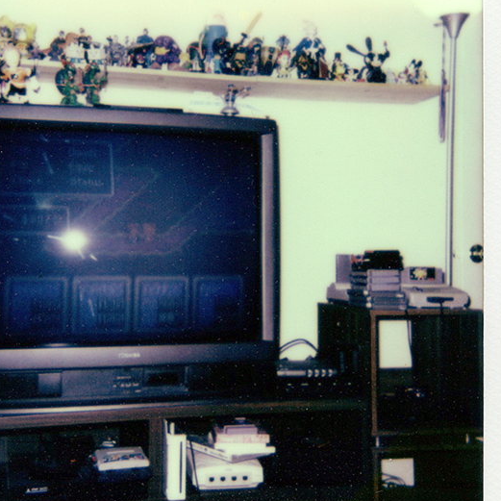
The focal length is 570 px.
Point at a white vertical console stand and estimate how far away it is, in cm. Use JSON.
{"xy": [174, 463], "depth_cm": 121.9}
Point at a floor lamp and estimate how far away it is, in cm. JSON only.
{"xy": [450, 129], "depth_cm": 158.9}
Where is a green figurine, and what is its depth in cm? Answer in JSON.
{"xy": [67, 83], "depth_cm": 139.1}
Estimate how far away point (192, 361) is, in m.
1.276
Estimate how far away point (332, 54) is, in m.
1.500
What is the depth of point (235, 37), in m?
1.435
